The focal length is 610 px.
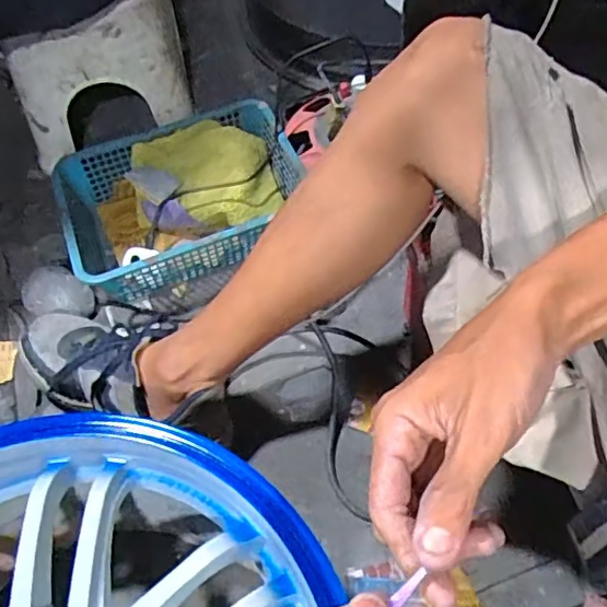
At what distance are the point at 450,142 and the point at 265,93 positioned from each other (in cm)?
57.4

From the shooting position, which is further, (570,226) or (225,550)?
(225,550)

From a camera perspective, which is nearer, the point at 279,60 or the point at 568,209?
the point at 568,209

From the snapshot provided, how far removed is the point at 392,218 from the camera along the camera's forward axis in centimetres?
50.7

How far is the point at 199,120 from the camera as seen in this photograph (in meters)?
0.789

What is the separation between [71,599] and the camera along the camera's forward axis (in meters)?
0.421

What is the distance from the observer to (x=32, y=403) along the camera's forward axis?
0.693 meters

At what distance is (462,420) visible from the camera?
0.932ft

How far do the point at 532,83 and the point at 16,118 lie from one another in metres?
0.668

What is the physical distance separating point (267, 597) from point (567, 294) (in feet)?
0.891

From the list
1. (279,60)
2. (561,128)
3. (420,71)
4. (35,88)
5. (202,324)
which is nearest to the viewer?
(561,128)

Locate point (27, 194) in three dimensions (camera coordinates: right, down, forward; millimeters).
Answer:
(-387, -154, 858)

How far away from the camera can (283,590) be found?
0.420m

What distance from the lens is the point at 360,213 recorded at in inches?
19.79

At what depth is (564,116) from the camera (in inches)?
16.01

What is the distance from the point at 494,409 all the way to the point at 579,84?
283 millimetres

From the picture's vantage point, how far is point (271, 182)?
0.801m

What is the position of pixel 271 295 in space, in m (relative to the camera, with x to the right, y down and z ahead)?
(-0.028, -0.007, 0.547)

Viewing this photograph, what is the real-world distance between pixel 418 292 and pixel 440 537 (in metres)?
0.350

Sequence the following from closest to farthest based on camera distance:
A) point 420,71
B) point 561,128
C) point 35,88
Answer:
point 561,128, point 420,71, point 35,88

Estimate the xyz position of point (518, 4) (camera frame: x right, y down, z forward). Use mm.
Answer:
(188, -261, 533)

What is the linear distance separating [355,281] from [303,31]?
0.541 metres

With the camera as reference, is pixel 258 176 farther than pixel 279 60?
No
